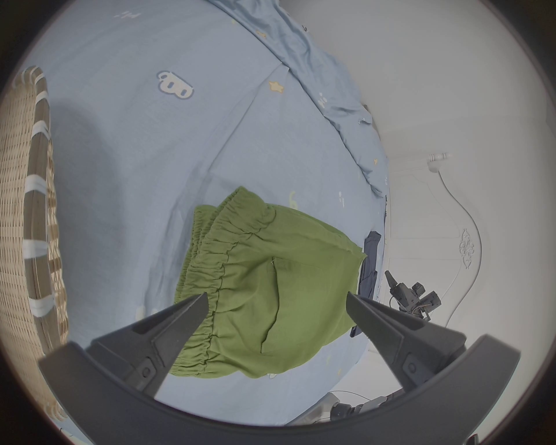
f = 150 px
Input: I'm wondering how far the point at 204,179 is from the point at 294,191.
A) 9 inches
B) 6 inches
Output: B
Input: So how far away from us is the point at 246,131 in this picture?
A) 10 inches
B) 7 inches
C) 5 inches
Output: B
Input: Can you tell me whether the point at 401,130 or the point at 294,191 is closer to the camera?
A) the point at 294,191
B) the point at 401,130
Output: A
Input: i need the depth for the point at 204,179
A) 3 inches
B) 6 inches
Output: B
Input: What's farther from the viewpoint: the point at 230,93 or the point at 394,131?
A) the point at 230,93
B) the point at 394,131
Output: B
